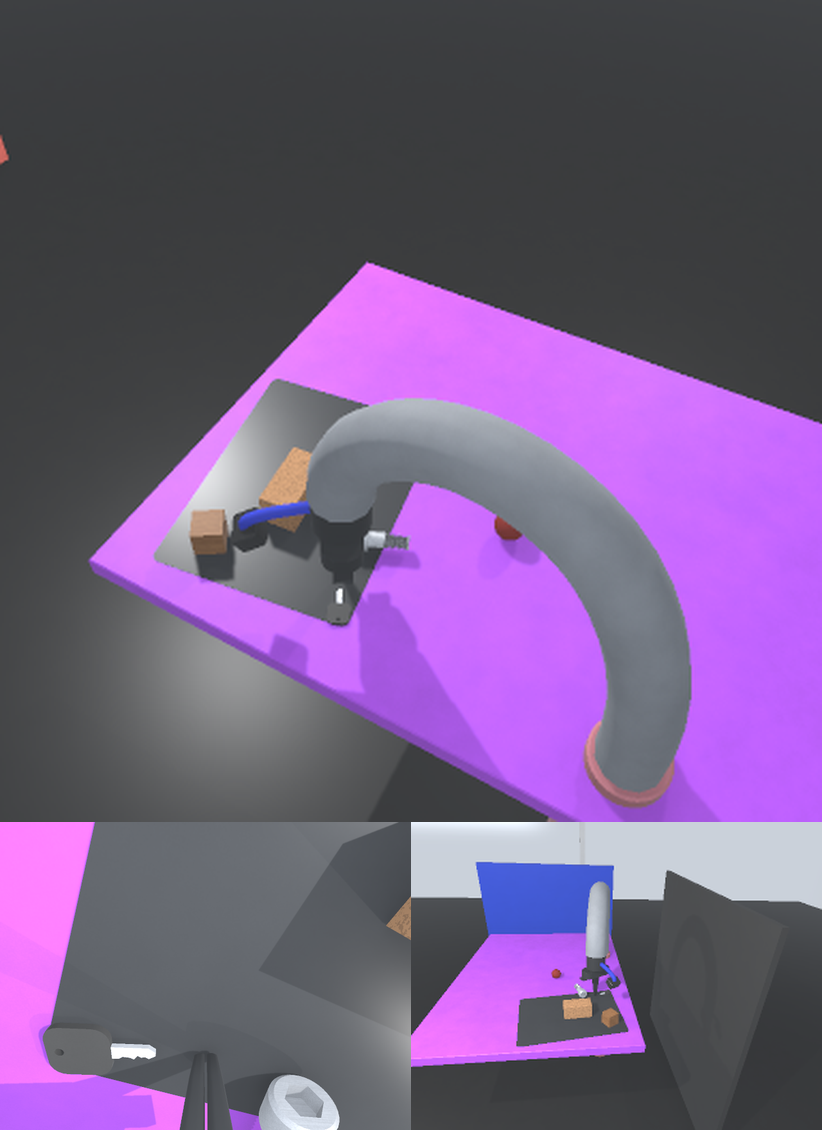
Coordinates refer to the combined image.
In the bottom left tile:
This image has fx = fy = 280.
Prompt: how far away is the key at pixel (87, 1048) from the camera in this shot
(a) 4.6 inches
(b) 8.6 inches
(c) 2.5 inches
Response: a

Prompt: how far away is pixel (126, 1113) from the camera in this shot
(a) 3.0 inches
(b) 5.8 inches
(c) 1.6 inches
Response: b

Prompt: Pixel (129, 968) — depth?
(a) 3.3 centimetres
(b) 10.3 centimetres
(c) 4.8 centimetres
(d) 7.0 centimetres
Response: b

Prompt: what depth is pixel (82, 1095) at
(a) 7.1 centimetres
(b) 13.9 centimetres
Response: b

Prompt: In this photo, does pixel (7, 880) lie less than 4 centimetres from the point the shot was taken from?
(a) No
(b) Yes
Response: a

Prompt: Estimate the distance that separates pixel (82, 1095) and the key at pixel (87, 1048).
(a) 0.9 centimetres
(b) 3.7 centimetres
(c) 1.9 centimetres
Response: b

